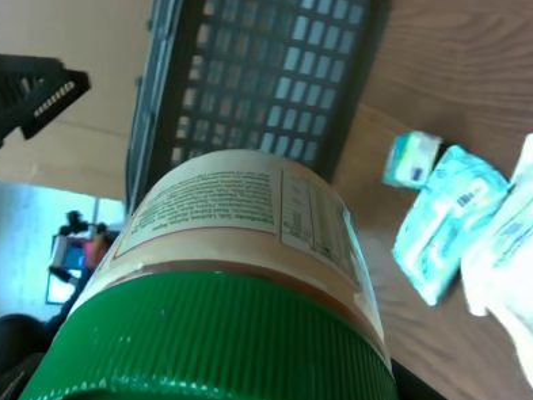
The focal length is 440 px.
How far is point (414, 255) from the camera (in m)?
0.412
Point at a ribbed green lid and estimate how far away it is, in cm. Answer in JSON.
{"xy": [205, 369], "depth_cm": 5.7}
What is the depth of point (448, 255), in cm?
38.9
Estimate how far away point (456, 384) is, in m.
0.384
